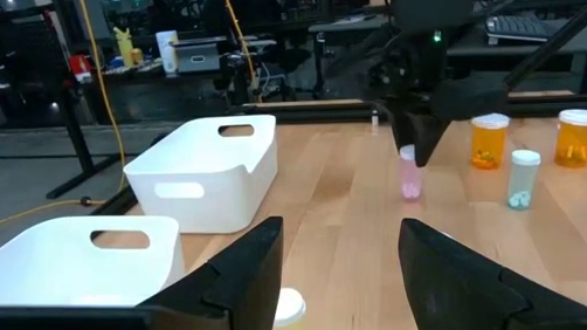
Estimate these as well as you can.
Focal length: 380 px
Give the pixel coordinates of a pink bottle.
=> x=411, y=177
Could you estimate how far the spot at pixel x=304, y=87 is from the camera?
=> Roughly 295.8 cm.
Between the spot at pixel x=292, y=276 and the spot at pixel x=388, y=193, which is further from where the shot was taken?
=> That would be the spot at pixel x=388, y=193.
